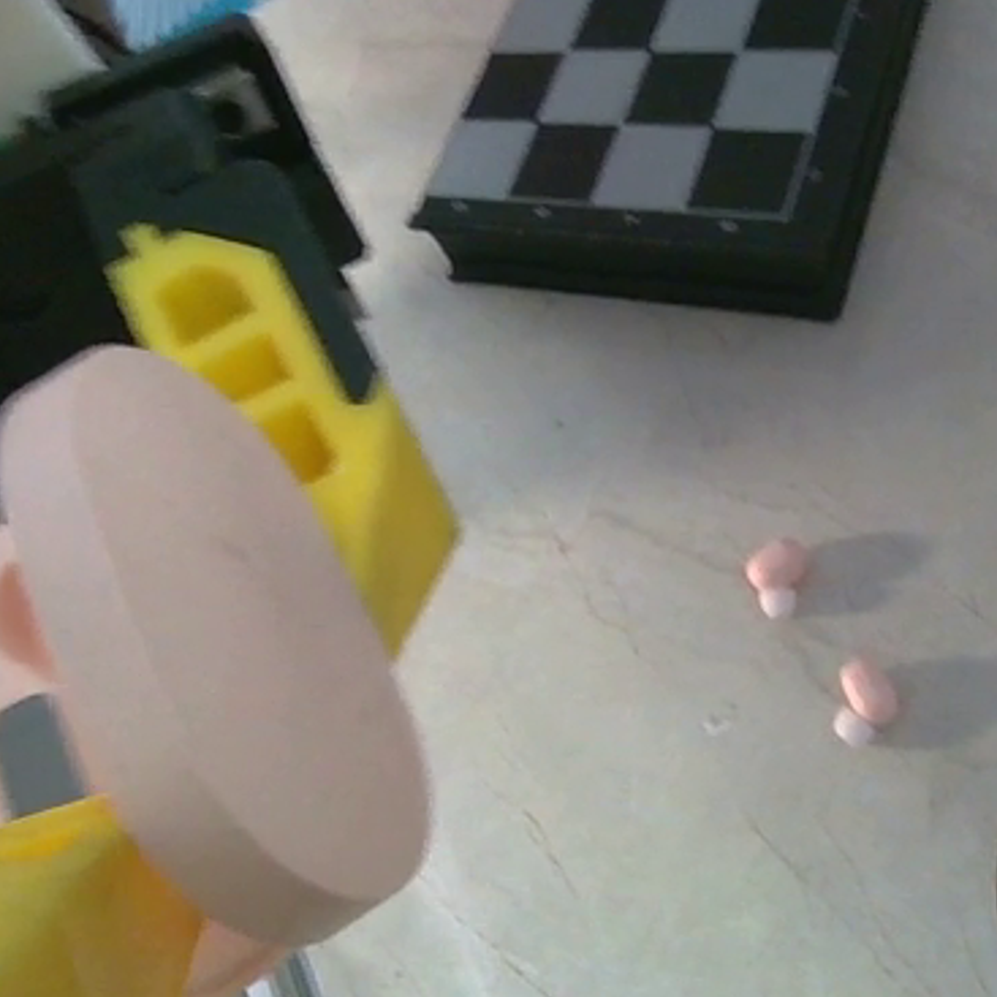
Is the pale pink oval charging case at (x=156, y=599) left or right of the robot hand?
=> left
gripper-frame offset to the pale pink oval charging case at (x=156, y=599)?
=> left by 3.7 cm, up by 2.2 cm, forward by 0.5 cm
